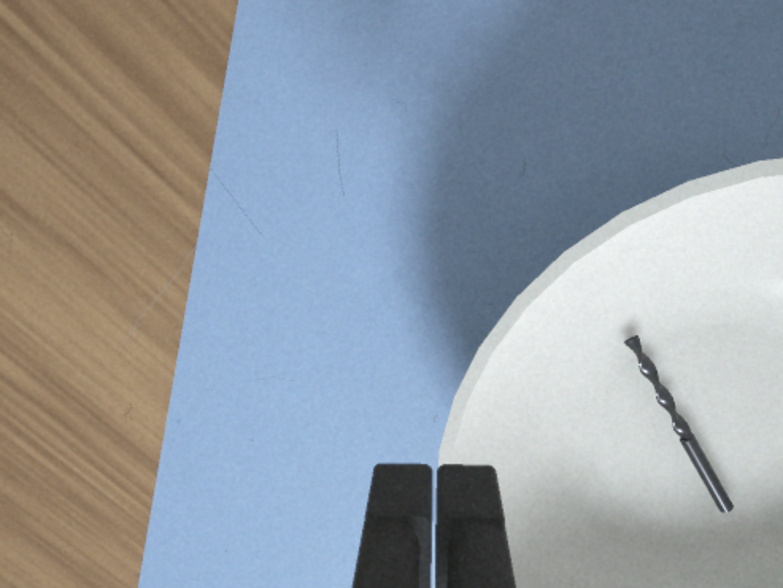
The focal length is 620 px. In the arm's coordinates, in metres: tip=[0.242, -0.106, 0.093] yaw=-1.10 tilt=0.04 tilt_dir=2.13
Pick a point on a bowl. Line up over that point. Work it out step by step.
Bowl: pixel (779, 415)
Going straight down, the gripper lands at: (443, 383)
Error right in the picture ≈ 0.092 m
Error up in the picture ≈ -0.005 m
Picture right, in the arm's axes = (cos(yaw), sin(yaw)) = (cos(-1.10), sin(-1.10)) = (0.454, -0.891)
Picture up, in the arm's axes = (-sin(yaw), cos(yaw)) = (0.891, 0.454)
Move = error right × picture right + error up × picture up = 0.092 × (0.454, -0.891) + (-0.005) × (0.891, 0.454) = (0.037, -0.084) m
New position = tip + move = (0.242, -0.106) + (0.037, -0.084) = (0.279, -0.190) m
Distance to move = √(0.037² + (-0.084)²) = 0.092 m
Lined up to begin with (within 0.02 m)? 0.092 ≥ 0.02, so no
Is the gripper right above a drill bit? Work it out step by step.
Drill bit: pixel (682, 429)
Going straight down, the gripper lands at: (443, 383)
Error right in the picture ≈ 0.065 m
Error up in the picture ≈ -0.009 m
Picture right, in the arm's axes = (cos(yaw), sin(yaw)) = (cos(-1.10), sin(-1.10)) = (0.454, -0.891)
Picture up, in the arm's axes = (-sin(yaw), cos(yaw)) = (0.891, 0.454)
Move = error right × picture right + error up × picture up = 0.065 × (0.454, -0.891) + (-0.009) × (0.891, 0.454) = (0.021, -0.062) m
New position = tip + move = (0.242, -0.106) + (0.021, -0.062) = (0.263, -0.168) m
Distance to move = √(0.021² + (-0.062)²) = 0.065 m
Lined up (within 0.02 m)? 0.065 ≥ 0.02, so no
